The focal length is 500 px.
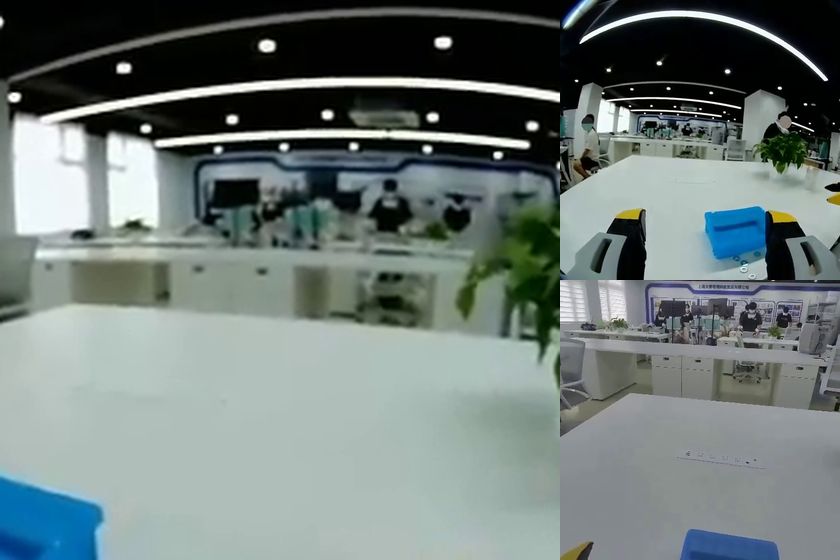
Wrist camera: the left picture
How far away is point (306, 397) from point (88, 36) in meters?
3.855

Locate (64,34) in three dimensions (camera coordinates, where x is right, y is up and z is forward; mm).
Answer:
(-1564, 2014, 3377)

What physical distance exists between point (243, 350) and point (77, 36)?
11.875 feet

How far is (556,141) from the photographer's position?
4.735 meters

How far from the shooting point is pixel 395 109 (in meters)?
5.164

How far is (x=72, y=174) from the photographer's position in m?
5.122

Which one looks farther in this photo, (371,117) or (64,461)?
(371,117)

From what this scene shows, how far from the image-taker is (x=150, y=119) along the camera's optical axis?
5350 millimetres

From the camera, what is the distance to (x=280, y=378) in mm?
739

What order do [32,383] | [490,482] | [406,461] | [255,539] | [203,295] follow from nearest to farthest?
[255,539] < [490,482] < [406,461] < [32,383] < [203,295]

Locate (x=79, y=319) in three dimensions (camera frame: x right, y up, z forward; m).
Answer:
(-0.483, -0.091, 1.141)

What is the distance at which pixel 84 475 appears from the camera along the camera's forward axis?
41.4 centimetres

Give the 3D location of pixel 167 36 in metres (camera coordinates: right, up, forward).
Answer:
(-0.794, 1.978, 3.627)

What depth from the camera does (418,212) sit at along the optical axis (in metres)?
5.200

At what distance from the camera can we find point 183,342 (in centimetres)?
92.9

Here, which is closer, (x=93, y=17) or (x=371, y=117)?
(x=93, y=17)

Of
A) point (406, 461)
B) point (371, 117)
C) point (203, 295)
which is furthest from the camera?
point (371, 117)

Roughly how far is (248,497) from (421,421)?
0.275m

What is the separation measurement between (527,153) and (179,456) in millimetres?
5443

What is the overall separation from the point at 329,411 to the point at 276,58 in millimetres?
4550

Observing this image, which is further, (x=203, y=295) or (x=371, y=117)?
(x=371, y=117)

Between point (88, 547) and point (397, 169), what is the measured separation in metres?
5.352

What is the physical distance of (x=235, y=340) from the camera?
976 millimetres
